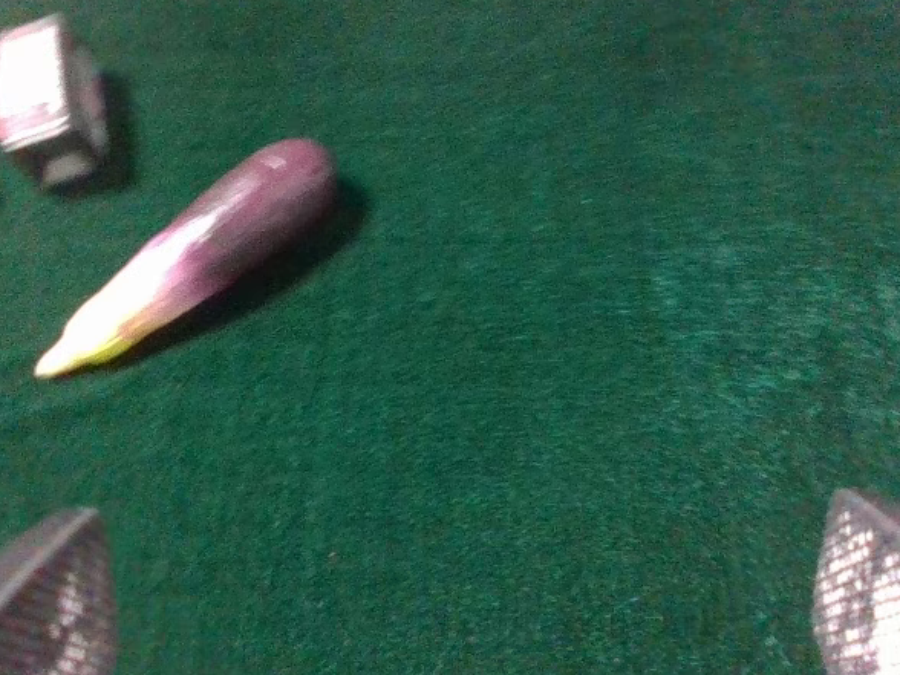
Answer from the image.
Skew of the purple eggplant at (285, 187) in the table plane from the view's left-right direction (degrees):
42
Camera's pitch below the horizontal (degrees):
64
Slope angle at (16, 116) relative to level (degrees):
9
